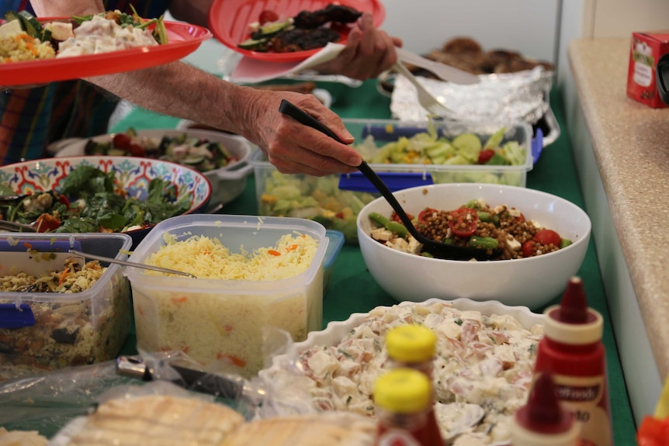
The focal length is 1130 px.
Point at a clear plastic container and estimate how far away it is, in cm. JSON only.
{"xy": [360, 191], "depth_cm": 144.4}
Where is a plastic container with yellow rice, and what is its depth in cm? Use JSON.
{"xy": [229, 287], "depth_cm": 110.4}
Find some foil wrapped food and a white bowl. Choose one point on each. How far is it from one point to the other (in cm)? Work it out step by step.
Foil wrapped food: at (480, 98), depth ≈ 189.4 cm
White bowl: at (478, 274), depth ≈ 117.9 cm
Difference in the image plane ≈ 28.0 cm
Depth difference = 189.4 - 117.9 = 71.5 cm
Distance = sqrt(difference in the image plane^2 + depth difference^2) = sqrt(28.0^2 + 71.5^2) = 76.8 cm
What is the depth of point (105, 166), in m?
1.51
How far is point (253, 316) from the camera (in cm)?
110.5
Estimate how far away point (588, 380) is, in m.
0.89
